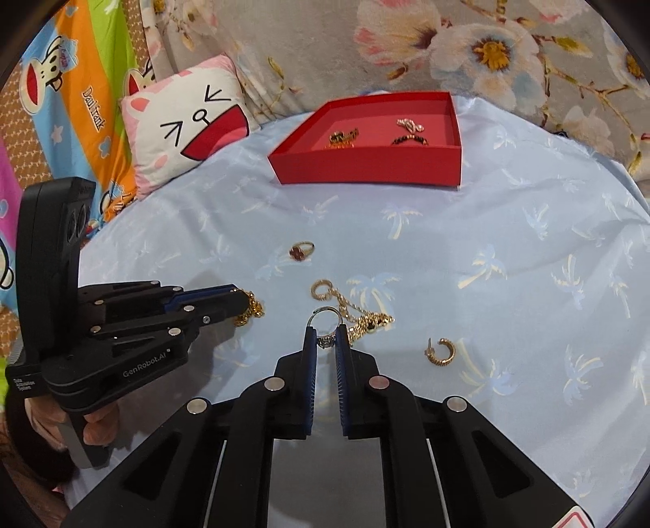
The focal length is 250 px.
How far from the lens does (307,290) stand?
19.7cm

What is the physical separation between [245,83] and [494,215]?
72.6 centimetres

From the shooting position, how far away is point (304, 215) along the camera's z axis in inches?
10.64

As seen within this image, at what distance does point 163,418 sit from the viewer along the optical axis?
0.136 metres

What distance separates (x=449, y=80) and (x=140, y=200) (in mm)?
752

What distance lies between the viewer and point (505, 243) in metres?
0.186

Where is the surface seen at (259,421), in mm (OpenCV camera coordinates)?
(-18, 41, 58)

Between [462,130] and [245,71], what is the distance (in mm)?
587

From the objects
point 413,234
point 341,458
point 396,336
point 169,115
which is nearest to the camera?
point 341,458

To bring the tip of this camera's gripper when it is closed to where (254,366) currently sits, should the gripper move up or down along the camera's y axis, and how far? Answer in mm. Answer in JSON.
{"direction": "down", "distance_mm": 27}

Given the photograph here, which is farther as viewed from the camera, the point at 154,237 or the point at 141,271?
the point at 154,237

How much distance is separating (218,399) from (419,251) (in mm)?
193

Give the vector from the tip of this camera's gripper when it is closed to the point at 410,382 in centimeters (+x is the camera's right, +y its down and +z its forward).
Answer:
(4.8, 2.8, 0.4)

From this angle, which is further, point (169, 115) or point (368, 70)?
point (169, 115)

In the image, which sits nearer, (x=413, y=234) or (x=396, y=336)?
(x=396, y=336)

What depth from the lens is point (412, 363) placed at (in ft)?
0.461

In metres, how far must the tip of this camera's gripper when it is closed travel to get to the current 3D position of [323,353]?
0.033

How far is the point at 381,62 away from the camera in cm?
35.5

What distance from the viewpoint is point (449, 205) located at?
0.768 ft

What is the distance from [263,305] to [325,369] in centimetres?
7.5

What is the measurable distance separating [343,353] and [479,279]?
5.32 inches

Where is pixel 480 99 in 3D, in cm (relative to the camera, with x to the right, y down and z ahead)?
(27.8, -31.2, 30.8)

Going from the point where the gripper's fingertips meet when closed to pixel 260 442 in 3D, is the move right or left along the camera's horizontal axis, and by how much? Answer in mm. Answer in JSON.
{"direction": "left", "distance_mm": 18}

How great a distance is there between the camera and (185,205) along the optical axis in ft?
1.225

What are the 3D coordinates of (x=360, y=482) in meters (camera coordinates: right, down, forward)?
(0.018, 0.111, 0.098)

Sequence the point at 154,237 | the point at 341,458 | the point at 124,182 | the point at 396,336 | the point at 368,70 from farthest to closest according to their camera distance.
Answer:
the point at 124,182 > the point at 368,70 > the point at 154,237 > the point at 396,336 > the point at 341,458

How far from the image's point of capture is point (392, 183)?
11.00 inches
